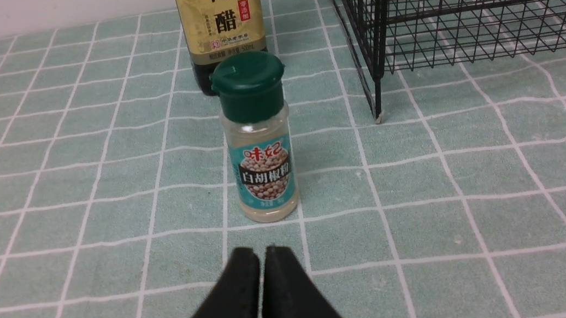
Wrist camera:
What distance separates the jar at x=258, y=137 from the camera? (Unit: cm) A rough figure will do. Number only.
27
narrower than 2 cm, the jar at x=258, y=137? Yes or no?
No
